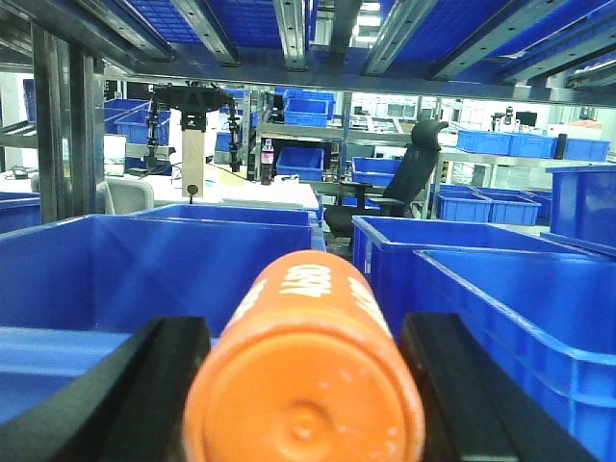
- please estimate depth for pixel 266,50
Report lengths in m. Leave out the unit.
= 0.97
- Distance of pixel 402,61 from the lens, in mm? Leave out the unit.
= 1025
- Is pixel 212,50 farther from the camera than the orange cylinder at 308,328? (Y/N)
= Y
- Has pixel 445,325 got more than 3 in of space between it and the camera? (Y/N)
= Y
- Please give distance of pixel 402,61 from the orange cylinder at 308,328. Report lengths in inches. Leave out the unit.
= 40
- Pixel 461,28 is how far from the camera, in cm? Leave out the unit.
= 77
